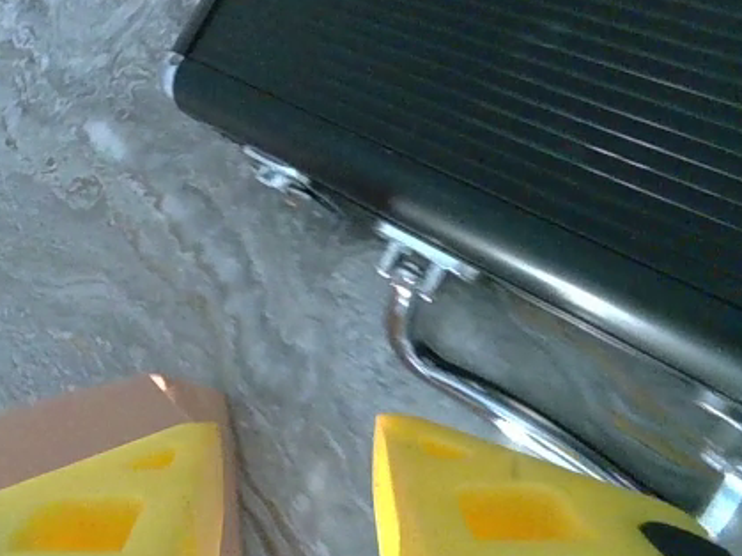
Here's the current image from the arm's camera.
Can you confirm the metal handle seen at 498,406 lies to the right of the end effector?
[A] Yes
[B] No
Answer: [A] Yes
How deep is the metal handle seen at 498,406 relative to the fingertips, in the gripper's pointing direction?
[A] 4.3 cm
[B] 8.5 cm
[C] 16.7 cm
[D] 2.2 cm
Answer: [B] 8.5 cm
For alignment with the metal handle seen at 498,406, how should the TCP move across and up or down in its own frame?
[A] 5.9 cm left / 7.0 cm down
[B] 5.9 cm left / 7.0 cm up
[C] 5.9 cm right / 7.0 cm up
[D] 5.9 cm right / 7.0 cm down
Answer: [D] 5.9 cm right / 7.0 cm down
